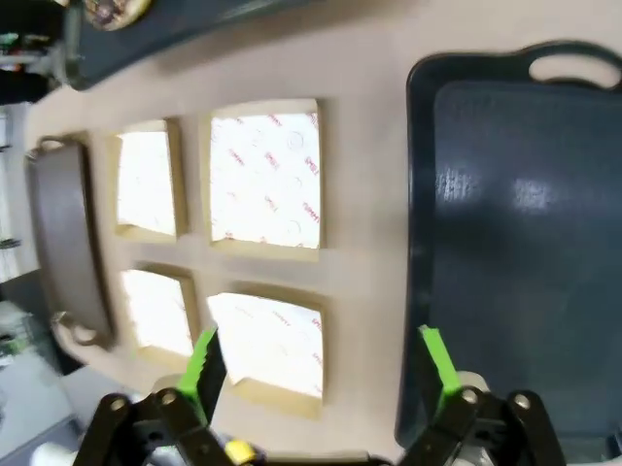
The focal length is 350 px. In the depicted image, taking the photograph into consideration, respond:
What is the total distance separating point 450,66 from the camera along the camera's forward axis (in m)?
0.24

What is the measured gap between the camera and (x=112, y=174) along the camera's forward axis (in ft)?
1.51

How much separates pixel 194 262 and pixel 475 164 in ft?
1.09

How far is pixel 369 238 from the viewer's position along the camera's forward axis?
0.32 metres

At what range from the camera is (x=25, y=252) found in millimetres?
2529

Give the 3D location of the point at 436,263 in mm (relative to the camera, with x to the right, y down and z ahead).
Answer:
(109, 19, 295)

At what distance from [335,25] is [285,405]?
0.42 metres

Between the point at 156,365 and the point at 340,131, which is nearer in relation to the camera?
the point at 340,131

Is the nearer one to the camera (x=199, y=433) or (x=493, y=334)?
(x=199, y=433)

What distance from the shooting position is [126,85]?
0.41 m

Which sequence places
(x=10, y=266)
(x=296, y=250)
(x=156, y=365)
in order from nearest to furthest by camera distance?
(x=296, y=250), (x=156, y=365), (x=10, y=266)

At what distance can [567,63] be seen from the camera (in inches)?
8.08

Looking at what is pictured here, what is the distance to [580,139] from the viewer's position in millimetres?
217

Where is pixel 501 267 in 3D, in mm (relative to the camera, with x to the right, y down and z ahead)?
(162, 22, 271)

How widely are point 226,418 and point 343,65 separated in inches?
19.41

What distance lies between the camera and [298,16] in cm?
29.6

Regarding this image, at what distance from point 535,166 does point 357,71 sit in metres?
0.17

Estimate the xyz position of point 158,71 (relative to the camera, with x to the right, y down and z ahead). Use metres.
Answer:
(-0.193, -0.215, 0.382)

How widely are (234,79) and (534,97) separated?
0.947 ft

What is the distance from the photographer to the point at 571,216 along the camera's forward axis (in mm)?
235

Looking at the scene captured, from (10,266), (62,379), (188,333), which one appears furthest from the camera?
(62,379)

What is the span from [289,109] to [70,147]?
17.16 inches

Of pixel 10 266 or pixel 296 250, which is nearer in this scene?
pixel 296 250
